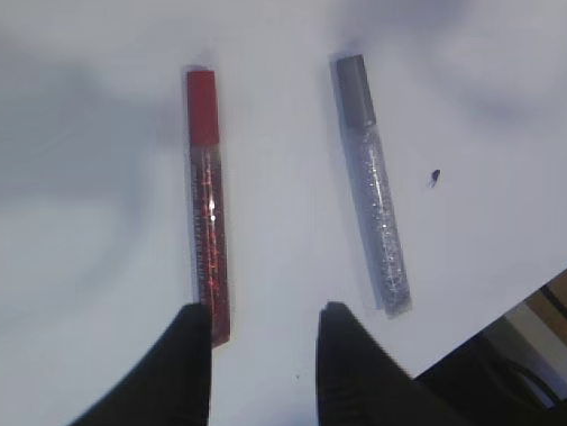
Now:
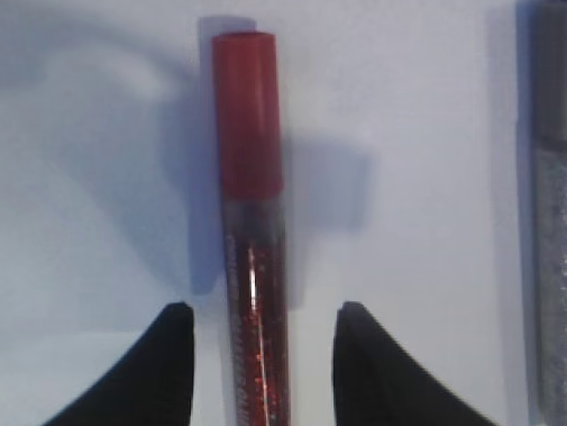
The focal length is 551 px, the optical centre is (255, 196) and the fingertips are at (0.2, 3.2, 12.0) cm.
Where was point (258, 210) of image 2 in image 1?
[207, 150]
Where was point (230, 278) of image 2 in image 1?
[194, 189]
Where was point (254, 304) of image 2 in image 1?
[205, 202]
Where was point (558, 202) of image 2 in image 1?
[359, 155]
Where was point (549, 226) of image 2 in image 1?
[357, 168]
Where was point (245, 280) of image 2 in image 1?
[201, 189]
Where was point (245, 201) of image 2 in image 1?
[201, 146]
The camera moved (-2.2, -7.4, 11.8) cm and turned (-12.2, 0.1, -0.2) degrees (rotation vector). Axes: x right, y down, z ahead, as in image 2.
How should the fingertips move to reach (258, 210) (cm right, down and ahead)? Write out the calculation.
Match in image 1: (207, 150)
Lens distortion: small
Without the rotation = (207, 150) rotated by (12.2, -0.1, 0.2) degrees = (204, 28)
Shift in y = 28 - 210 = -182 px
Pixels from centre = 28 - 196 = -168 px
Depth = (focal length × move down - pixels from centre × move ahead) / shift = (551 × (-7.4) - (-168) × 11.8) / (-182) = (-4077.4 - (-1982.4)) / (-182) = -2095 / (-182) = 11.5 cm
Right of the camera = (x - centre x) × depth / focal length = (258 - 255) × 11.5 / 551 = 0.1 cm
Down from the camera = (y - centre y) × depth / focal length = (210 - 196) × 11.5 / 551 = 0.3 cm
Offset = (right, down, depth) - fingertips = (0.1, 0.3, 11.5) - (0.2, 3.2, 12.0) = (-0.1, -2.9, -0.5) cm
Between the fingers? no
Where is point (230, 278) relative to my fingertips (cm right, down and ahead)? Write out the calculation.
Match in image 1: (194, 189)
Lens distortion: small
Without the rotation = (194, 189) rotated by (12.2, -0.1, 0.2) degrees = (192, 69)
Shift in y = 69 - 278 = -209 px
Pixels from centre = 69 - 196 = -127 px
Depth = (focal length × move down - pixels from centre × move ahead) / shift = (551 × (-7.4) - (-127) × 11.8) / (-209) = (-4077.4 - (-1498.6)) / (-209) = -2578.8 / (-209) = 12.3 cm
Right of the camera = (x - centre x) × depth / focal length = (230 - 255) × 12.3 / 551 = -0.6 cm
Down from the camera = (y - centre y) × depth / focal length = (278 - 196) × 12.3 / 551 = 1.8 cm
Offset = (right, down, depth) - fingertips = (-0.6, 1.8, 12.3) - (0.2, 3.2, 12.0) = (-0.8, -1.4, 0.3) cm
Between the fingers? maybe
